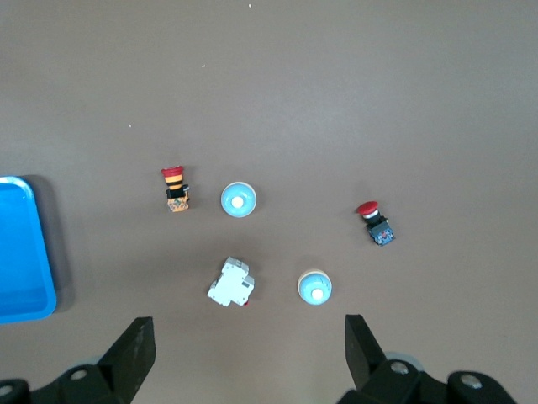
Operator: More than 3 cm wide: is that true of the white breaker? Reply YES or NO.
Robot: YES.
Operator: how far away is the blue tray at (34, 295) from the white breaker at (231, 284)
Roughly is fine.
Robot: Roughly 38 cm.
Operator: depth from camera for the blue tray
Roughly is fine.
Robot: Roughly 61 cm.
